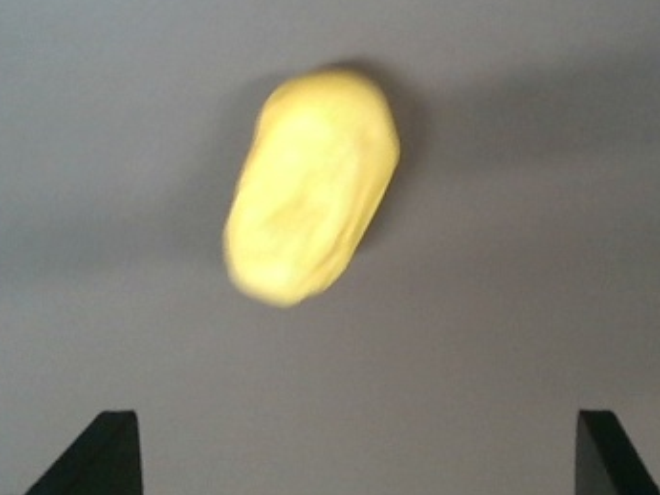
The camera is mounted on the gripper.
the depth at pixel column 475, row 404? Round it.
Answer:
37 cm
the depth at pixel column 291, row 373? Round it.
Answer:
38 cm
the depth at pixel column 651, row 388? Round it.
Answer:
36 cm
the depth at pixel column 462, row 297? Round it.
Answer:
35 cm
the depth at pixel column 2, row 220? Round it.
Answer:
35 cm
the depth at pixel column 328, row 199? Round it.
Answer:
28 cm
